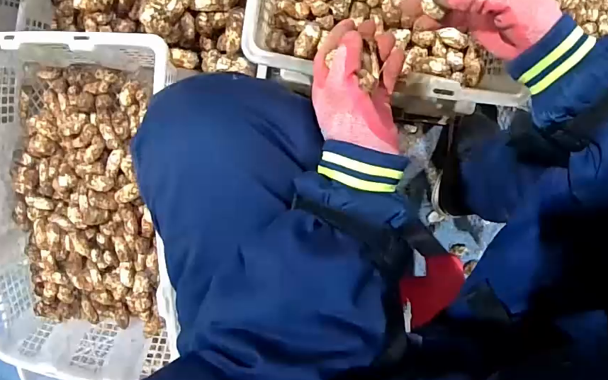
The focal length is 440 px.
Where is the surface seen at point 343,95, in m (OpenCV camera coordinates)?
(0.031, -0.076, 0.343)

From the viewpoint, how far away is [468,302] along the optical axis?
450 millimetres

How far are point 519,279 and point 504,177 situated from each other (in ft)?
0.57

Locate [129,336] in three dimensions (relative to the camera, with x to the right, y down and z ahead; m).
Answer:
(-0.285, 0.234, 0.624)

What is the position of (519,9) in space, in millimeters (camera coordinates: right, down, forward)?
(149, -126, 260)

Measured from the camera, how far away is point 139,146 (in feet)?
1.19

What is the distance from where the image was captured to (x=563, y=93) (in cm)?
26.5

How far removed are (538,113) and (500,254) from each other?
240mm

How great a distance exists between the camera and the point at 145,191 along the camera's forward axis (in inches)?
14.53

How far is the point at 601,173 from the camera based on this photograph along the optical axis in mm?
279

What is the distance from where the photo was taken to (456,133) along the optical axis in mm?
755

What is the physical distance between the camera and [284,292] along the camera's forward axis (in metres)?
0.30

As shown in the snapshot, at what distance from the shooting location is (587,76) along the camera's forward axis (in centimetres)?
25.3

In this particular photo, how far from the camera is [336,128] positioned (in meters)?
0.35

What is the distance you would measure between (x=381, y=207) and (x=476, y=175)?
361mm
